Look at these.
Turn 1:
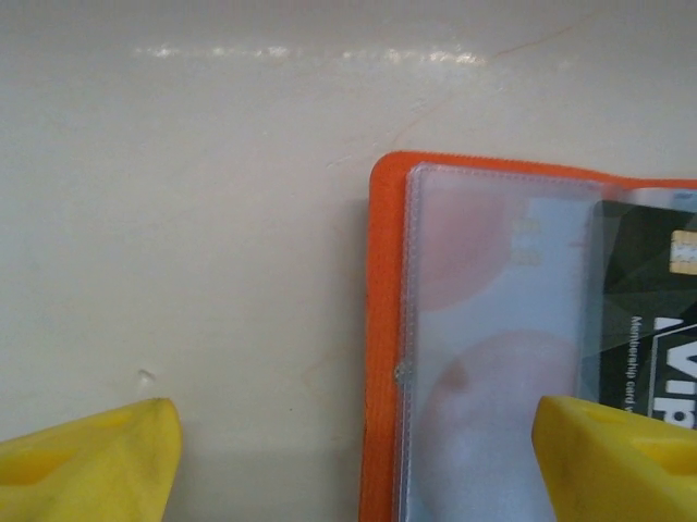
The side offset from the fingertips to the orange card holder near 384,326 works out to 0.006 metres to the right.
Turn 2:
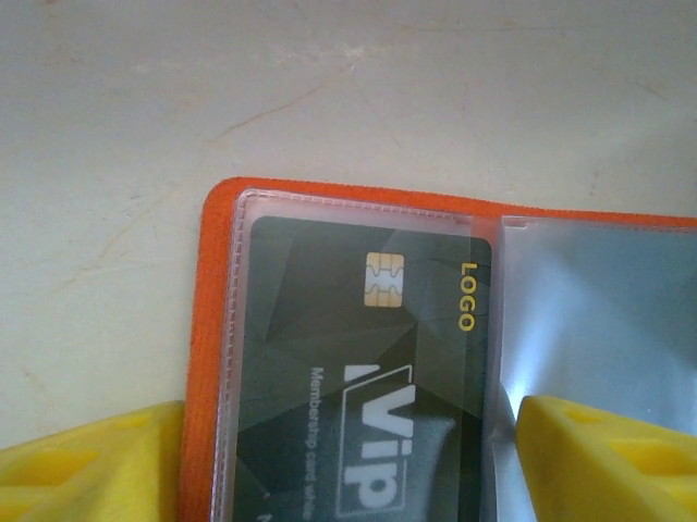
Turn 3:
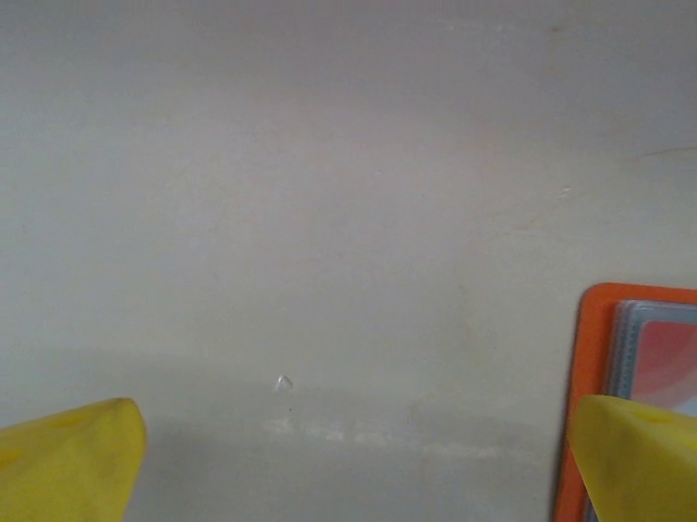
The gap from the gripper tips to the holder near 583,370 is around 0.077 metres.
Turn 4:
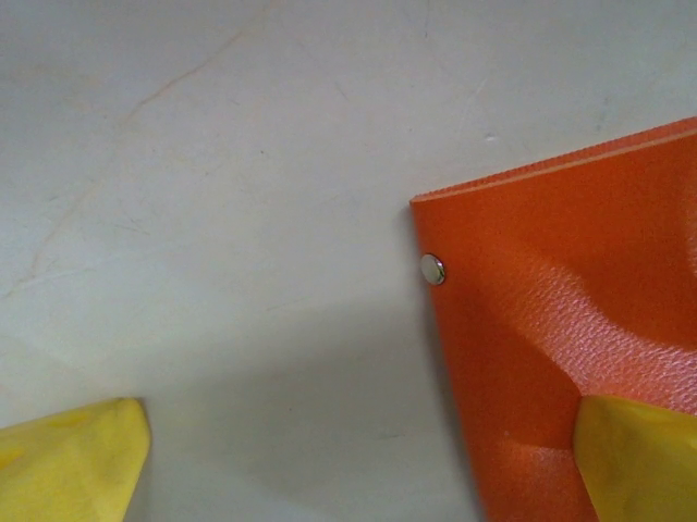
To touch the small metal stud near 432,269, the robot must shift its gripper 0.014 metres to the right, 0.035 metres up and 0.004 metres forward.
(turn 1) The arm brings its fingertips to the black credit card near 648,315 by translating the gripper 0.073 metres to the right, 0.014 metres up and 0.021 metres forward.
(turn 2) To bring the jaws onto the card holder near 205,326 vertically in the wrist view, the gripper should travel 0.025 metres up.
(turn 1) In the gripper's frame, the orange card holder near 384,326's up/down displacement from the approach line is 0.016 metres up.
